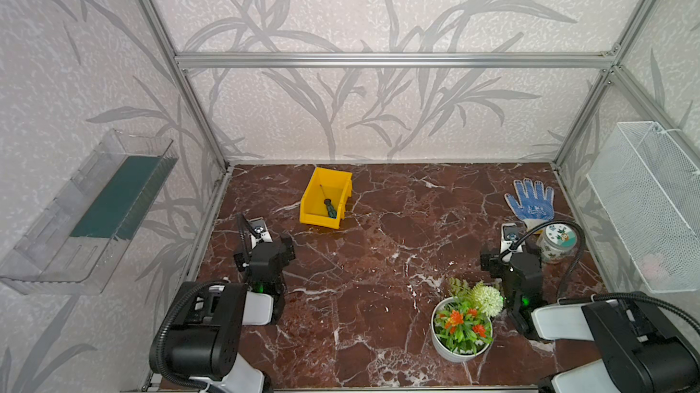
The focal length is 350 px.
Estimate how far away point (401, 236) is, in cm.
104.9
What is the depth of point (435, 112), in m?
1.14
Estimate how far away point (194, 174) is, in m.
1.10
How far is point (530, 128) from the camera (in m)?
1.18
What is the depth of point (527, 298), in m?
0.72
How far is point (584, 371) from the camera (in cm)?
56.9
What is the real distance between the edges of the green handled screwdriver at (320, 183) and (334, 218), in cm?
15.2
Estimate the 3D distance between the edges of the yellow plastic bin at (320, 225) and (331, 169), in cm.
18.4
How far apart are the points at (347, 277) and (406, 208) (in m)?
0.30
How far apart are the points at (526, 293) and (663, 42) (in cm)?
68.7
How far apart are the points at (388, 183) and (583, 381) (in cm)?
75.7
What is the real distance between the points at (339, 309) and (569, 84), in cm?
92.5
